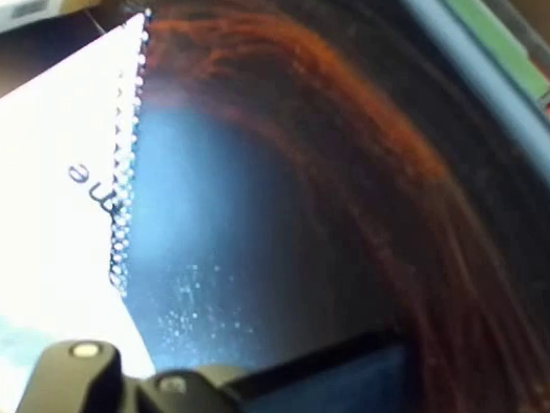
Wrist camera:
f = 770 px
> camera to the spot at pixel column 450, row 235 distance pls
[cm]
It's 12 centimetres away.
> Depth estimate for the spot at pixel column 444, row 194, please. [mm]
I'd say 118 millimetres.
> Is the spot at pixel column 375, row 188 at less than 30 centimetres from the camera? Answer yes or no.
Yes
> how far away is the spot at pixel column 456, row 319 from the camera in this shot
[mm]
123 millimetres, roughly.
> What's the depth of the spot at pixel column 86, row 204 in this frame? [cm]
I'd estimate 43 centimetres.
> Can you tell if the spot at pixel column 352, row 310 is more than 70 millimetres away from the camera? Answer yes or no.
Yes
